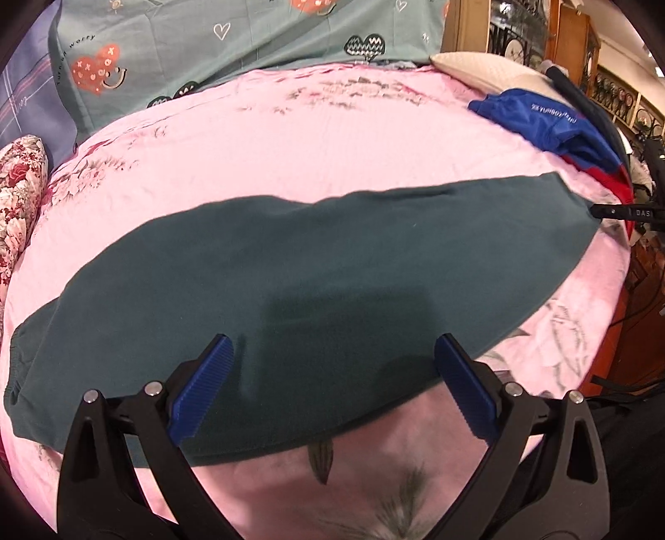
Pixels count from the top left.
Point (x=166, y=322) sits 12.7cm from the camera.
For point (x=402, y=147) versus point (x=212, y=295), the deeper object is point (x=402, y=147).
Along the camera's viewing axis, point (x=491, y=89) is 50.7cm out.
The nearer to the camera, of point (x=363, y=78) and point (x=236, y=298), is point (x=236, y=298).
In camera coordinates, point (x=212, y=307) has a depth of 14.0cm.
The segment joining point (x=402, y=147) and point (x=236, y=298) has a length of 26.1cm.
